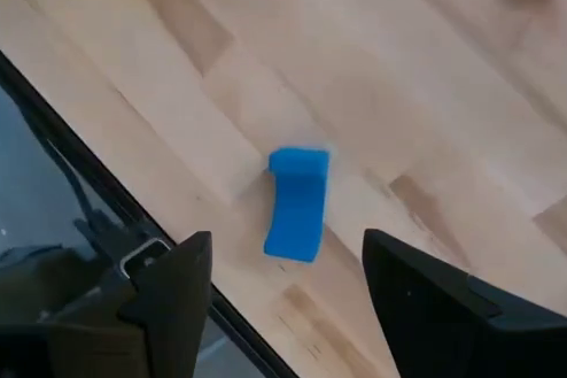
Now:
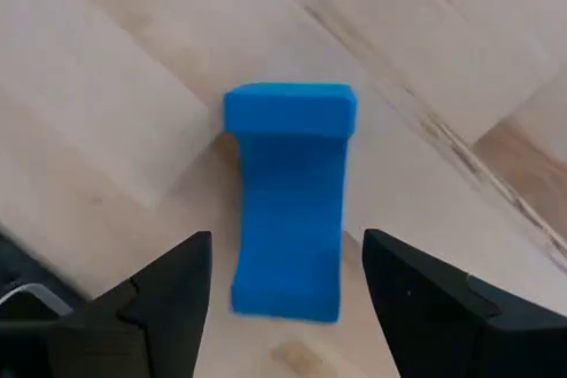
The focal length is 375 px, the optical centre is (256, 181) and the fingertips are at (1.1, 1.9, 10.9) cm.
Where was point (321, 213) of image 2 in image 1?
[310, 209]
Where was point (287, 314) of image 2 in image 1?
[290, 253]
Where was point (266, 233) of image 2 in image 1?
[284, 217]
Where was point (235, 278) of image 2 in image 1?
[267, 239]
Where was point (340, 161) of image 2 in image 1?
[323, 186]
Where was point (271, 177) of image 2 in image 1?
[288, 191]
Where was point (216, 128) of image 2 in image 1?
[264, 166]
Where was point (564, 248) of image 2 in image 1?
[436, 242]
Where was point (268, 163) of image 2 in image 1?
[287, 185]
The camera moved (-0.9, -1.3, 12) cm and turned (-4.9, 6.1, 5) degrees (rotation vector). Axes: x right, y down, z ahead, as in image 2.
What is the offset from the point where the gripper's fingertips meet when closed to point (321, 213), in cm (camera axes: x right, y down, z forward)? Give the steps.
Same point in image 1: (310, 209)
Lens distortion: small
With the camera's turn undone = (310, 209) rotated by (4.9, -6.1, -5) degrees = (270, 174)
Parallax in x = 270 - 321 = -51 px
Pixels from centre = 270 - 256 = 14 px
Depth = (focal length · move right - pixels from centre · move ahead) / parallax = (375 · (-0.9) - 14 · 12) / (-51) = (-337.5 - 168) / (-51) = -505.5 / (-51) = 9.9 cm
Right of the camera = (x - centre x) · depth / focal length = (321 - 256) · 9.9 / 375 = 1.7 cm
Down from the camera = (y - centre y) · depth / focal length = (213 - 181) · 9.9 / 375 = 0.8 cm
Offset = (right, down, depth) - fingertips = (1.7, 0.8, 9.9) - (1.1, 1.9, 10.9) = (0.6, -1.1, -1.0) cm
If I closed now, would that point be between the fingertips? maybe
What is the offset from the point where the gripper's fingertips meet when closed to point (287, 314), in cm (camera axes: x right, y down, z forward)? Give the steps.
Same point in image 1: (290, 253)
Lens distortion: small
With the camera's turn undone = (290, 253) rotated by (4.9, -6.1, -5) degrees = (254, 219)
Parallax in y = 219 - 314 = -95 px
Pixels from centre = 219 - 181 = 38 px
Depth = (focal length · move down - pixels from centre · move ahead) / parallax = (375 · (-1.3) - 38 · 12) / (-95) = (-487.5 - 456) / (-95) = -943.5 / (-95) = 9.9 cm
Right of the camera = (x - centre x) · depth / focal length = (287 - 256) · 9.9 / 375 = 0.8 cm
Down from the camera = (y - centre y) · depth / focal length = (314 - 181) · 9.9 / 375 = 3.5 cm
Offset = (right, down, depth) - fingertips = (0.8, 3.5, 9.9) - (1.1, 1.9, 10.9) = (-0.3, 1.6, -1.0) cm
If I closed now, would that point be between the fingertips? maybe
